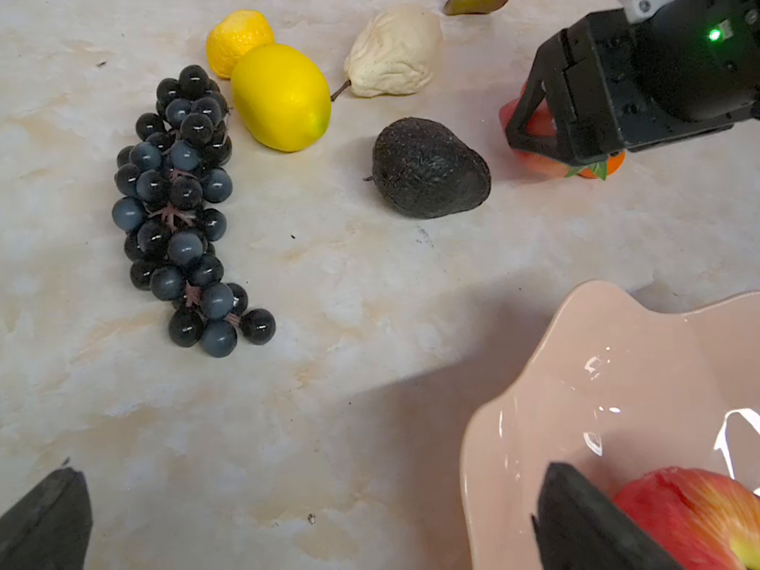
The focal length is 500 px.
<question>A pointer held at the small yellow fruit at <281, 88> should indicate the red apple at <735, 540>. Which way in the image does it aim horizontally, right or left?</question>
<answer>Right.</answer>
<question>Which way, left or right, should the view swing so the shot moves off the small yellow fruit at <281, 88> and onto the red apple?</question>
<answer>Right.</answer>
